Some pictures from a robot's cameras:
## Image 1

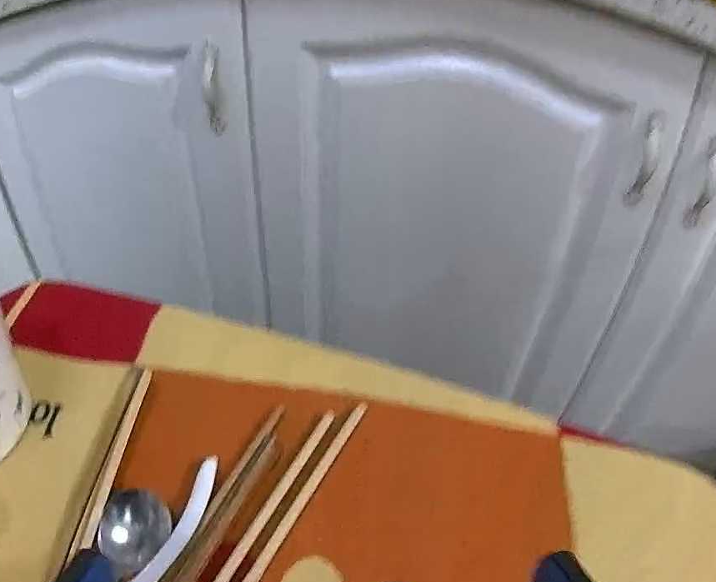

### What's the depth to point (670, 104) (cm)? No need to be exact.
Around 41 centimetres

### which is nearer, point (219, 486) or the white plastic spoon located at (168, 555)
The white plastic spoon located at (168, 555)

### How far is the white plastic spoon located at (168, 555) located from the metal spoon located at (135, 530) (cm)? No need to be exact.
Around 2 centimetres

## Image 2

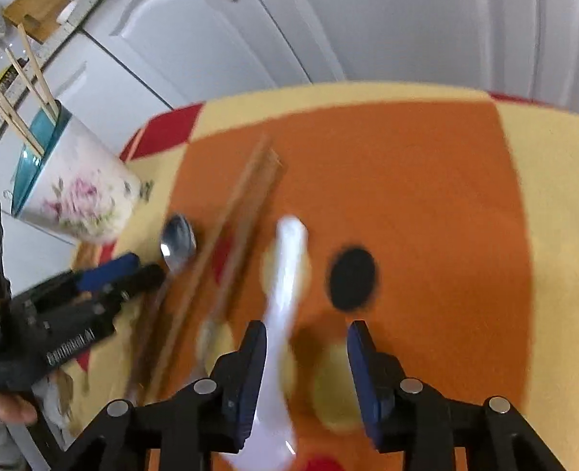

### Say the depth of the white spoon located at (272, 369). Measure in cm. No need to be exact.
Around 14 centimetres

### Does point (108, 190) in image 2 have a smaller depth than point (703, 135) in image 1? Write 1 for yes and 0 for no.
1

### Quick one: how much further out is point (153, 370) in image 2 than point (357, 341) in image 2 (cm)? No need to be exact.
Around 8 centimetres

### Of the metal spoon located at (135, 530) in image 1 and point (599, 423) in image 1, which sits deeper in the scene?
Point (599, 423) in image 1

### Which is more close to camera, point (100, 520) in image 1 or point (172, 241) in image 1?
Point (100, 520) in image 1

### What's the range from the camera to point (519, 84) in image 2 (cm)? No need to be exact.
Around 36 centimetres

